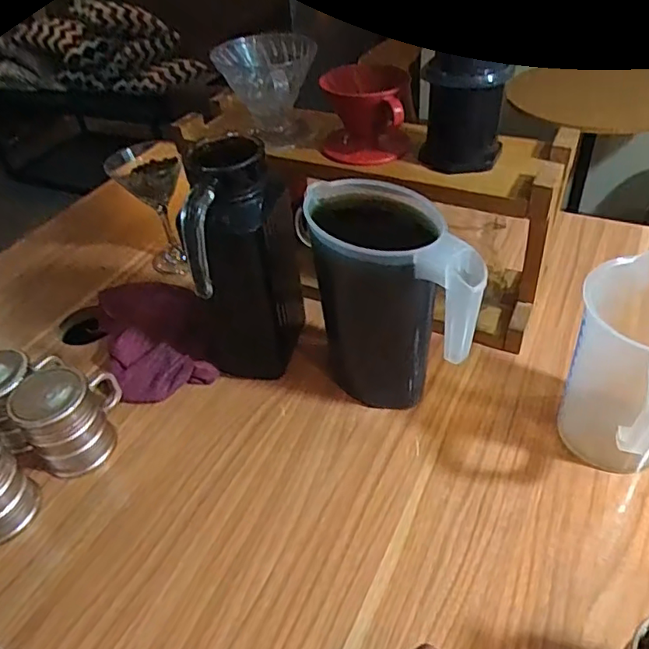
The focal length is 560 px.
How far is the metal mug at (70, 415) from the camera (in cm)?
56.3
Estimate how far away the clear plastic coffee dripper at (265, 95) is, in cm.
63.3
